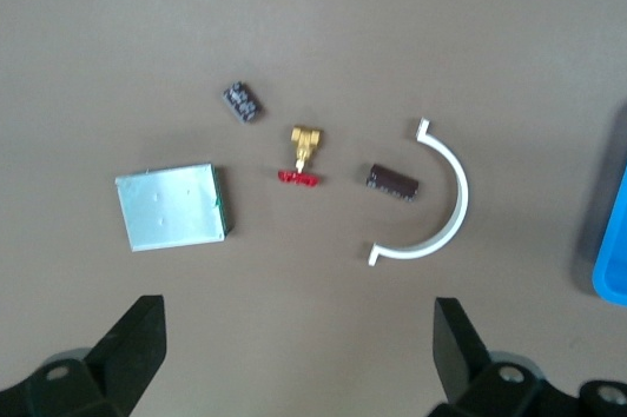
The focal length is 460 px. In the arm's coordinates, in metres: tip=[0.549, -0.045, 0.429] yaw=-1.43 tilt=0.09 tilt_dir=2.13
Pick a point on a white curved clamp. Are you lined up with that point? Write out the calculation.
White curved clamp: at (446, 233)
Going straight down, the gripper lands at: (346, 156)
Gap right in the image ≈ 0.125 m
Gap up in the image ≈ -0.096 m
Image right, in the arm's axes = (cos(yaw), sin(yaw)) = (cos(-1.43), sin(-1.43)) = (0.140, -0.990)
Image up, in the arm's axes = (-sin(yaw), cos(yaw)) = (0.990, 0.140)
Move = gap right × image right + gap up × image up = 0.125 × (0.140, -0.990) + (-0.096) × (0.990, 0.140) = (-0.078, -0.137) m
New position = tip + move = (0.549, -0.045) + (-0.078, -0.137) = (0.471, -0.182) m
Distance to move = √((-0.078)² + (-0.137)²) = 0.158 m
Lined up (within 0.02 m)? 0.158 ≥ 0.02, so no
